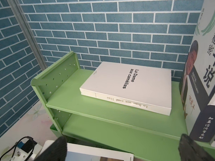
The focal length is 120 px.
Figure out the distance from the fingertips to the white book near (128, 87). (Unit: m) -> 0.267 m.
